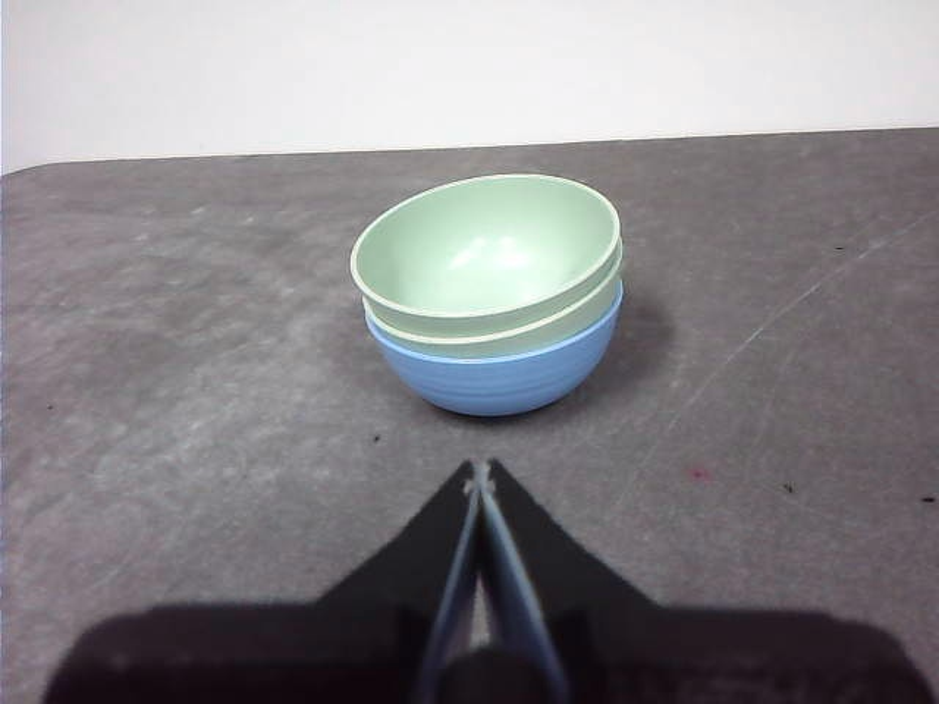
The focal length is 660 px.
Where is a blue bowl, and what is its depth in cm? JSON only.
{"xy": [523, 382], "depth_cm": 30.5}
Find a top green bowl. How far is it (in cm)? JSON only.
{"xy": [484, 255], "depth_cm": 38.9}
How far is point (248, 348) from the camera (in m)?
0.435
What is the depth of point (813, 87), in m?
0.638
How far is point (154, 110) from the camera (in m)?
0.823
